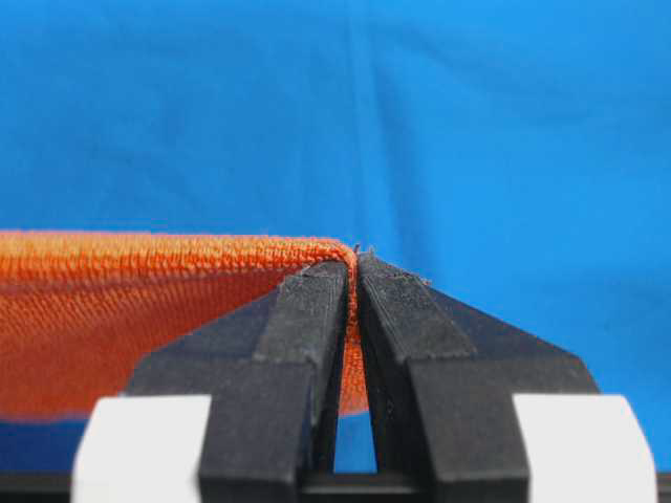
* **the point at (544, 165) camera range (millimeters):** 344
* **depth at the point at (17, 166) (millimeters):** 333
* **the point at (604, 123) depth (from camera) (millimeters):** 356
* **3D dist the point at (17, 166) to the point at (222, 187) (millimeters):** 104
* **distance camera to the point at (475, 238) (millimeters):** 326
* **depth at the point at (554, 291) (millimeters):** 317
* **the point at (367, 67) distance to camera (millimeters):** 363
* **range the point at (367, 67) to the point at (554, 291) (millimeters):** 154
